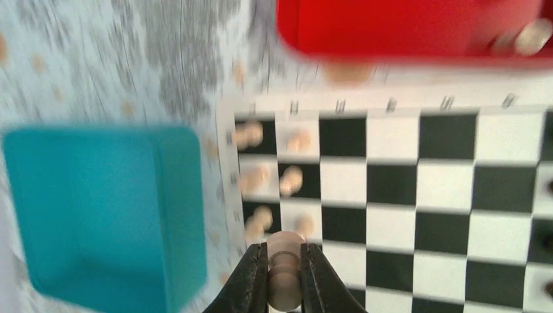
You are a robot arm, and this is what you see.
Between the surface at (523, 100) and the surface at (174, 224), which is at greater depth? the surface at (174, 224)
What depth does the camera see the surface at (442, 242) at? 8.6 in
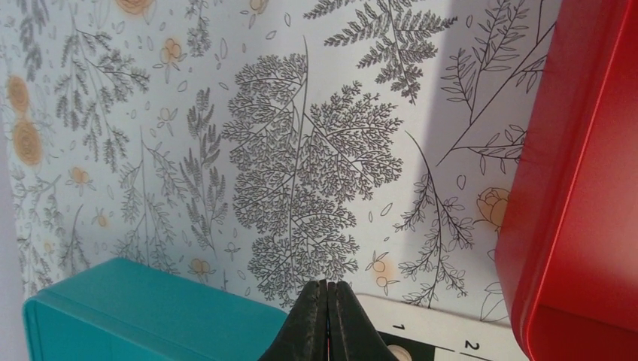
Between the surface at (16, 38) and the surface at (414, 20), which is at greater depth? the surface at (16, 38)
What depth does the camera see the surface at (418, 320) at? 6.9 in
